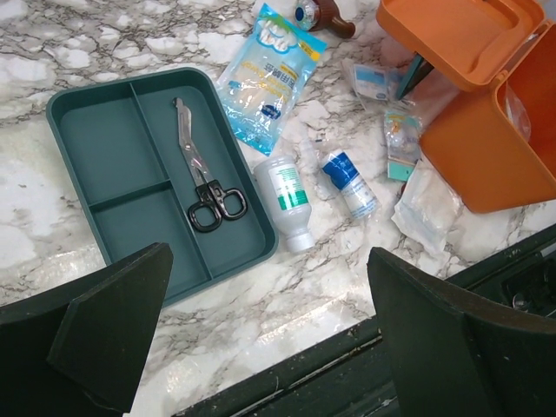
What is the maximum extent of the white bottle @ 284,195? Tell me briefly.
Best guess, 10.0 cm.
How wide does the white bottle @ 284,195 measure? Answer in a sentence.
My estimate is 4.1 cm.
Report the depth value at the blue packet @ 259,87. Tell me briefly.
39.3 cm.
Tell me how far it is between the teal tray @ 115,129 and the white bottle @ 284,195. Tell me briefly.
Just about 18.2 cm.
